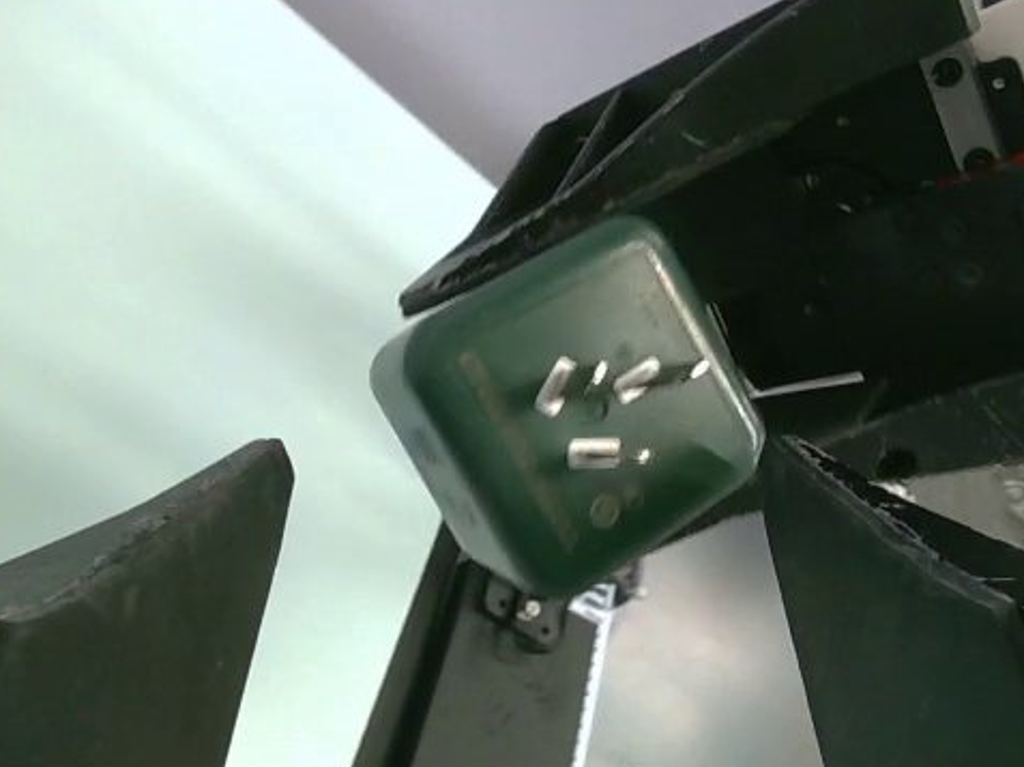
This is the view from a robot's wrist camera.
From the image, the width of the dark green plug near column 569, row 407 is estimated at 61 millimeters.
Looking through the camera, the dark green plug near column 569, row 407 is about 145 millimeters away.
